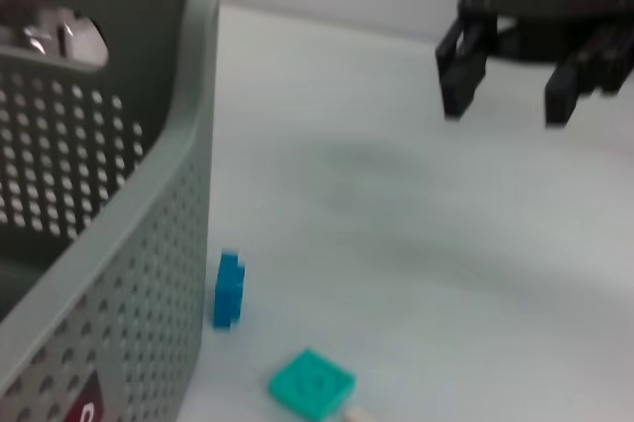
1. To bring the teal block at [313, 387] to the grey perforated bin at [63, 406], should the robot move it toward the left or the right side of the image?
left
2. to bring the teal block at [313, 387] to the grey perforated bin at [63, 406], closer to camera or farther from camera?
closer
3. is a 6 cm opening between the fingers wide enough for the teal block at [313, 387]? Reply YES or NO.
YES
